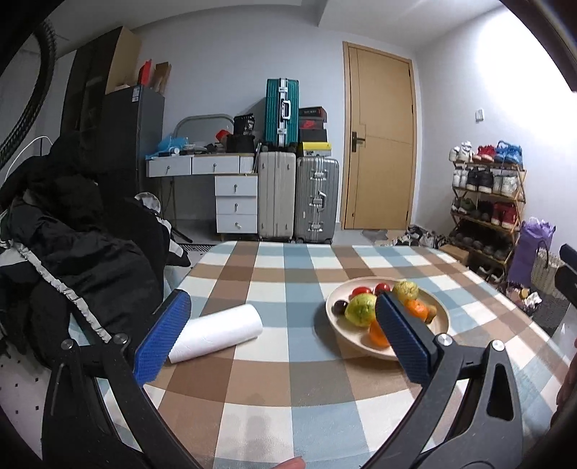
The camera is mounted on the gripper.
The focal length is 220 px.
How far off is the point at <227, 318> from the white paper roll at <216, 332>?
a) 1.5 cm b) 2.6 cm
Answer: b
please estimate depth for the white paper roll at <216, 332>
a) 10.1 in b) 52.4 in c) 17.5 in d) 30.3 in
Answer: a
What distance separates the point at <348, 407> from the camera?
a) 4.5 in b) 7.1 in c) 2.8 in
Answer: b
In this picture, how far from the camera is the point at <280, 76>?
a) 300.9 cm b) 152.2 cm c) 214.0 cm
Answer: c
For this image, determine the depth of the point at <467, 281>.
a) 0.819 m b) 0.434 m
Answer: b
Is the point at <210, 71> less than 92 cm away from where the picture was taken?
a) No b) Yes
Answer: a
